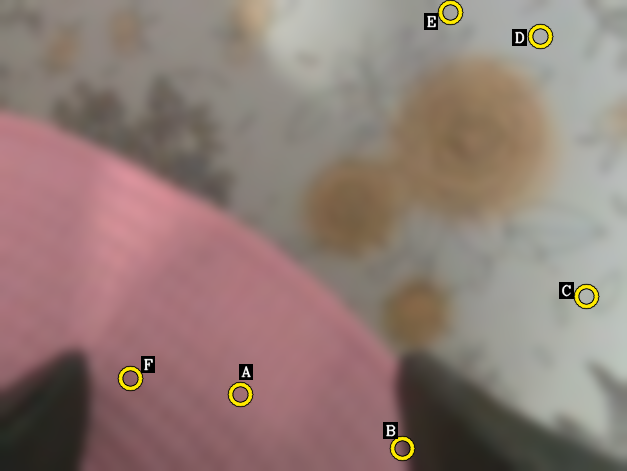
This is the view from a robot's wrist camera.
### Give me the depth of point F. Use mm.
About 147mm.

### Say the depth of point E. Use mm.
About 224mm.

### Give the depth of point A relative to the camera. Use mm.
About 150mm.

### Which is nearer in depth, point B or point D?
Point B.

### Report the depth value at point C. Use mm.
About 225mm.

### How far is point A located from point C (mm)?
About 118mm.

